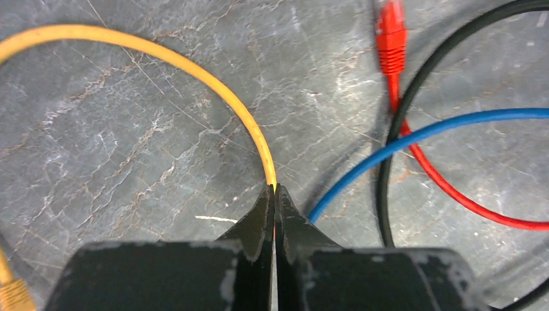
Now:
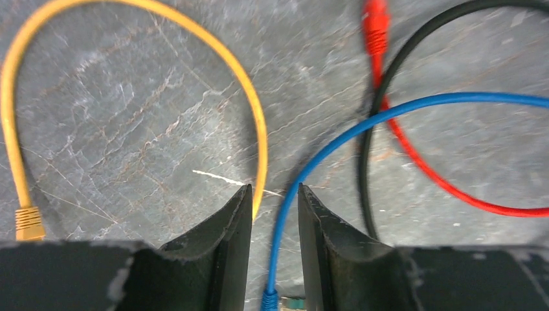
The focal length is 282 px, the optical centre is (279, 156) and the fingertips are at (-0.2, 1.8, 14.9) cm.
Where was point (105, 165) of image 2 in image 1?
[94, 223]
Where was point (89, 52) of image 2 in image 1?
[55, 102]
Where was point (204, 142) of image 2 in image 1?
[205, 185]
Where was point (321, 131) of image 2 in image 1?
[334, 159]
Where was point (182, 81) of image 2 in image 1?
[172, 123]
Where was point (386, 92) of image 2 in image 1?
[406, 114]
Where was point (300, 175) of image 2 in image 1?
[317, 208]
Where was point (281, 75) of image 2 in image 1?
[286, 105]
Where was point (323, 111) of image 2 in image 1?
[335, 138]
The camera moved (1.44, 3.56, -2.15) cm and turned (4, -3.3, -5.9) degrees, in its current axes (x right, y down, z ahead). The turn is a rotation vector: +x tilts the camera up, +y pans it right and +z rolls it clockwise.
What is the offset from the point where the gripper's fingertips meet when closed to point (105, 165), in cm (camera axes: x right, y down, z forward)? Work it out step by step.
In image 1: (94, 223)
Lens distortion: small
Corrected for the turn = (94, 223) rotated by (-4, 3.3, 5.9) degrees = (107, 223)
Disparity in y = 223 - 165 = 58 px
Pixels from centre = 223 - 156 = 67 px
Depth = (focal length × move down - pixels from centre × move ahead) / disparity = (282 × 3.56 - 67 × (-2.15)) / 58 = (1003.92 - (-144.05)) / 58 = 1147.97 / 58 = 19.8 cm
Right of the camera = (x - centre x) × depth / focal length = (105 - 279) × 19.8 / 282 = -12.2 cm
Down from the camera = (y - centre y) × depth / focal length = (165 - 156) × 19.8 / 282 = 0.6 cm
Offset = (right, down, depth) - fingertips = (-12.2, 0.6, 19.8) - (-0.2, 1.8, 14.9) = (-12.0, -1.2, 4.9) cm
Between the fingers? no
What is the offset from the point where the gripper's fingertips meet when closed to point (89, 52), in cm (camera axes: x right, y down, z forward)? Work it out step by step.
In image 1: (55, 102)
Lens distortion: small
Corrected for the turn = (55, 102) rotated by (-4, 3.3, 5.9) degrees = (88, 103)
Disparity in y = 103 - 52 = 51 px
Pixels from centre = 103 - 156 = -53 px
Depth = (focal length × move down - pixels from centre × move ahead) / disparity = (282 × 3.56 - (-53) × (-2.15)) / 51 = (1003.92 - 113.95) / 51 = 889.97 / 51 = 17.5 cm
Right of the camera ≈ -12.0 cm
Down from the camera ≈ -6.5 cm
Offset = (right, down, depth) - fingertips = (-12.0, -6.5, 17.5) - (-0.2, 1.8, 14.9) = (-11.8, -8.3, 2.6) cm
Between the fingers? no
